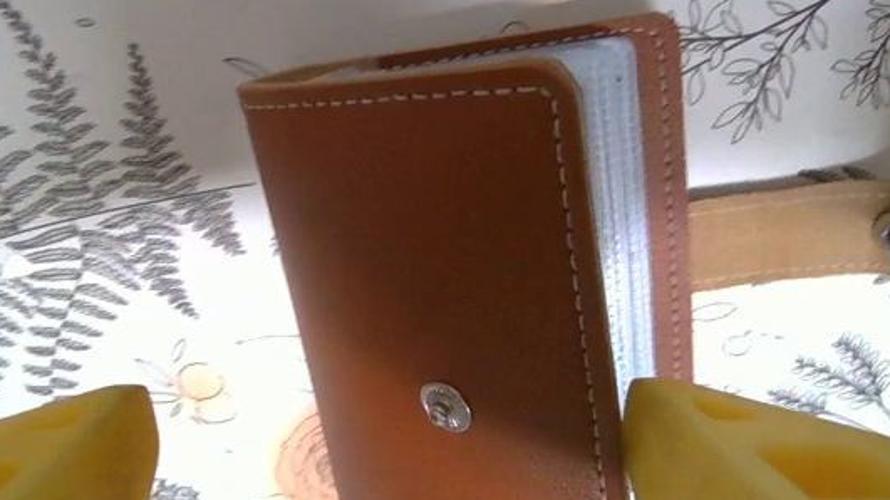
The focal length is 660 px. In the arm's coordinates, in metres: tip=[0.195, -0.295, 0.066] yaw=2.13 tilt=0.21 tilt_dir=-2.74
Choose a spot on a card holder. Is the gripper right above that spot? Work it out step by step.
Card holder: pixel (436, 274)
Going straight down, the gripper lands at: (382, 343)
Error right in the image ≈ 0.008 m
Error up in the image ≈ 0.015 m
Image right, in the arm's axes = (cos(yaw), sin(yaw)) = (cos(2.13), sin(2.13)) = (-0.531, 0.848)
Image up, in the arm's axes = (-sin(yaw), cos(yaw)) = (-0.848, -0.531)
Move = error right × image right + error up × image up = 0.008 × (-0.531, 0.848) + 0.015 × (-0.848, -0.531) = (-0.017, -0.001) m
New position = tip + move = (0.195, -0.295) + (-0.017, -0.001) = (0.178, -0.296) m
Distance to move = √((-0.017)² + (-0.001)²) = 0.017 m
Lined up (within 0.02 m)? 0.017 < 0.02, so yes
